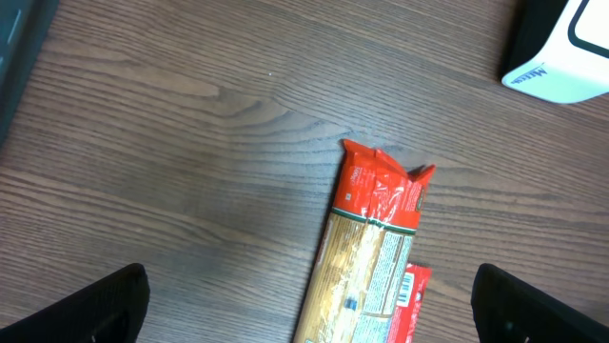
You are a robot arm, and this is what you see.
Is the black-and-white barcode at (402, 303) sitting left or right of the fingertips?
right
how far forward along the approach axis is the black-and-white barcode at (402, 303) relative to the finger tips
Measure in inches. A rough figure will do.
6
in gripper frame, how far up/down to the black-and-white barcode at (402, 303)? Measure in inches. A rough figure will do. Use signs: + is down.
7
